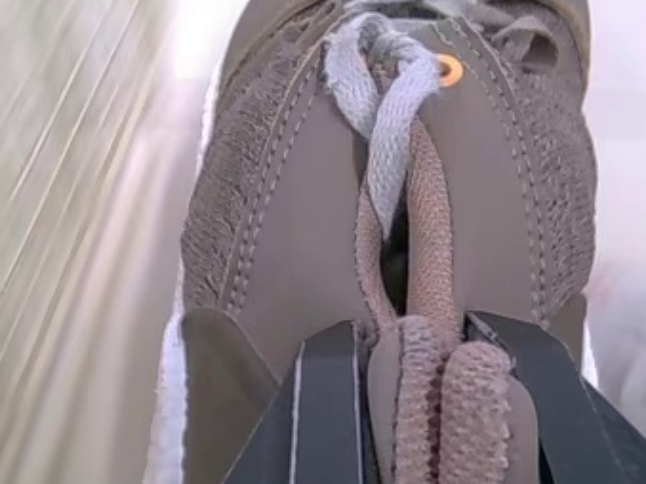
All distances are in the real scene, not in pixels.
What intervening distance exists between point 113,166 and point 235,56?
0.122 meters

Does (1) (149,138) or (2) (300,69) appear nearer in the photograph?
(2) (300,69)

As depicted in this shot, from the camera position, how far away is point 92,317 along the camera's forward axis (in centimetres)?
21.5

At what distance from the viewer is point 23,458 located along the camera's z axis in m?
0.186

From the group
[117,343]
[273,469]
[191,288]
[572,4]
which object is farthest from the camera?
[117,343]

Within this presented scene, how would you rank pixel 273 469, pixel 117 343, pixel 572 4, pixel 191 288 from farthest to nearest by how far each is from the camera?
pixel 117 343 > pixel 572 4 > pixel 191 288 > pixel 273 469

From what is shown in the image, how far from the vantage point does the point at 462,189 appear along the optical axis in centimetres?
10.4

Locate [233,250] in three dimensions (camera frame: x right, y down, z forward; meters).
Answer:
(-0.013, 0.001, 0.105)

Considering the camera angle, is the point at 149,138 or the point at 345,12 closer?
the point at 345,12

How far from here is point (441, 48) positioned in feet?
0.399

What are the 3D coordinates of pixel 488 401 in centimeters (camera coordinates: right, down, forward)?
(1.5, 1.4, 6.4)

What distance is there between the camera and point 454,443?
6.3 cm

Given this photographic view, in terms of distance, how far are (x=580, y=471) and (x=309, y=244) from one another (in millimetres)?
51

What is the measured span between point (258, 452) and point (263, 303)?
3.6 centimetres

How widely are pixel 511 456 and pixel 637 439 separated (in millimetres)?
12

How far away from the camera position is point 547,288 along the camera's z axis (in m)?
0.103

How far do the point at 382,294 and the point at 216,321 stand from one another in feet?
0.075

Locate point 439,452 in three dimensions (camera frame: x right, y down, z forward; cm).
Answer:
(1.0, 1.8, 6.4)

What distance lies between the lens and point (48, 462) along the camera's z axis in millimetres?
186

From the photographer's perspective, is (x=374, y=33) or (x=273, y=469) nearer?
(x=273, y=469)

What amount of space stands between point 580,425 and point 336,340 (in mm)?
30

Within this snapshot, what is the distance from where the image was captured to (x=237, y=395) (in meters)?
0.096

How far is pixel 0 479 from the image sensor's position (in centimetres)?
18.2
